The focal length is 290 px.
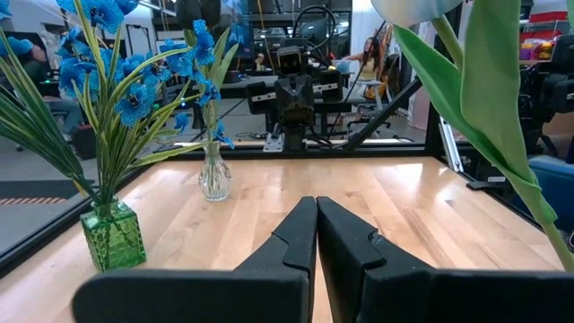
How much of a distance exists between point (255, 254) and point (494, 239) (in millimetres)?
471

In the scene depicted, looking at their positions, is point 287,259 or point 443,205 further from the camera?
point 443,205

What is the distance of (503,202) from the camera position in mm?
526

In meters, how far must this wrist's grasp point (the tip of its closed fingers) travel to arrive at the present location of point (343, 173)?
0.59

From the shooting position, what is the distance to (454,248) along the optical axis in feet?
1.32

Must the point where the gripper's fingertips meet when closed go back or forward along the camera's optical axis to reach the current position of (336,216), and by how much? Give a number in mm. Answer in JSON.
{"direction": "back", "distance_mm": 24}

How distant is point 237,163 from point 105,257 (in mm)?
439

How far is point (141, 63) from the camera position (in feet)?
0.91

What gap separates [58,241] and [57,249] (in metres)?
0.02

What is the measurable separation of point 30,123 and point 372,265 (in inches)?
14.76

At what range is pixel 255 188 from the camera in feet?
2.02

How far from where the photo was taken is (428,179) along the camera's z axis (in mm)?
637

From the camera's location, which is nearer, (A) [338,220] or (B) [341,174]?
(A) [338,220]

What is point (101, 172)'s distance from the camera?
13.20 inches

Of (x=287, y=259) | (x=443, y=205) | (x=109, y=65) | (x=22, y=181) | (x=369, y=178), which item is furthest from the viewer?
(x=22, y=181)

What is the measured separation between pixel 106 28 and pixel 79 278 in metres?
0.32

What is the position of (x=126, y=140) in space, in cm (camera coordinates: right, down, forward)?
(-17.8, -2.6, 31.5)

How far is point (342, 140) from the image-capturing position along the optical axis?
2.808ft

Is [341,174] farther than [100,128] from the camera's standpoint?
Yes

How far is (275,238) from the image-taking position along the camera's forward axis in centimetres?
7.2

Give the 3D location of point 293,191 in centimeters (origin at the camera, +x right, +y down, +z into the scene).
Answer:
(0.9, 5.6, 59.9)

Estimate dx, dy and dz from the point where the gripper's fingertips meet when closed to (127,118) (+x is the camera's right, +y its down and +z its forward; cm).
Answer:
(-16.6, -6.3, 16.9)

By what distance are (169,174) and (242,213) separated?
29.4 cm

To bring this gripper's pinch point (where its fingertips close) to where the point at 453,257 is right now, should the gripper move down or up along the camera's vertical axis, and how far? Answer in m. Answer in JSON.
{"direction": "down", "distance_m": 0.104}

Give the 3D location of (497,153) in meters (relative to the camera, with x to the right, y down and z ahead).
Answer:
(0.061, -0.003, 0.085)

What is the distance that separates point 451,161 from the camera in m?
0.69

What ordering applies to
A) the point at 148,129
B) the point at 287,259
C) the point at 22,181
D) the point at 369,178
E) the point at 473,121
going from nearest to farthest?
the point at 287,259 < the point at 473,121 < the point at 148,129 < the point at 369,178 < the point at 22,181
